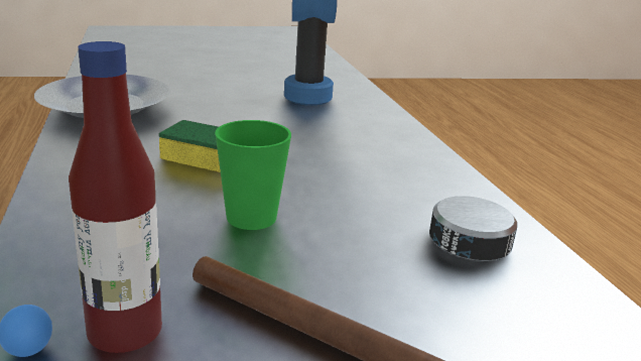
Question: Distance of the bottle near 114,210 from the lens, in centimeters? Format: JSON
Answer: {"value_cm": 39.9}

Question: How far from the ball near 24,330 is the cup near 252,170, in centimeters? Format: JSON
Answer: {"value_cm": 25.5}

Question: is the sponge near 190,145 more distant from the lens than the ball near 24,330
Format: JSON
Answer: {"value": true}

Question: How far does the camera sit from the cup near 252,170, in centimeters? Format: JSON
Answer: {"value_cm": 59.2}

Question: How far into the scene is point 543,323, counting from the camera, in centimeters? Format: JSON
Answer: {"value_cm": 52.8}

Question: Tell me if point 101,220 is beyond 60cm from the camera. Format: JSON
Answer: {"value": false}

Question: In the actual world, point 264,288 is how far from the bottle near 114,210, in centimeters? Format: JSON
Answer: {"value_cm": 15.4}

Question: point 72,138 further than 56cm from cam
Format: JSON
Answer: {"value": true}

